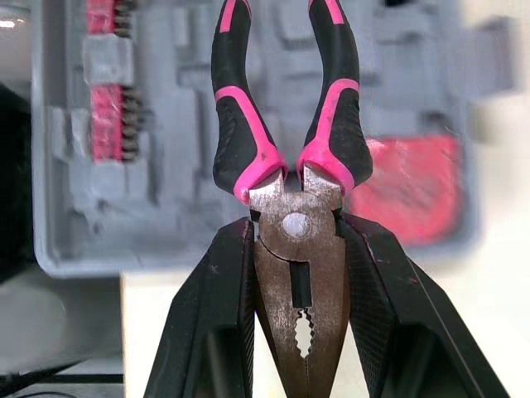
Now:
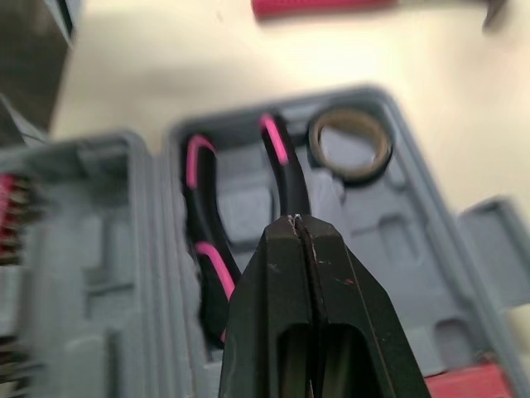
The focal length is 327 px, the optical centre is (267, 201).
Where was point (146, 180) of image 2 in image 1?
out of view
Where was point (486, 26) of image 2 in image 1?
out of view
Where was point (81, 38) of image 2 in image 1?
out of view
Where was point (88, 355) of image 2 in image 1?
[184, 105]
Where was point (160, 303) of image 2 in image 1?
hidden
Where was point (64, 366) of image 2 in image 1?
[168, 110]
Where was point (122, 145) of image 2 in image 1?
out of view
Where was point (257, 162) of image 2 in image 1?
out of view
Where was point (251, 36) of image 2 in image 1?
out of view
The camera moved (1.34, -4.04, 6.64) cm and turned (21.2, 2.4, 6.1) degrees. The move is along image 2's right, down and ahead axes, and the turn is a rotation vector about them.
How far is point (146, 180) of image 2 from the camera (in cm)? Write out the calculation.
In image 1: out of view, so can't triangulate
Estimated depth ≈ 15.2 cm
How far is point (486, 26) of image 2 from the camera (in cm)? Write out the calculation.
In image 1: out of view, so can't triangulate
Estimated depth ≈ 21.8 cm
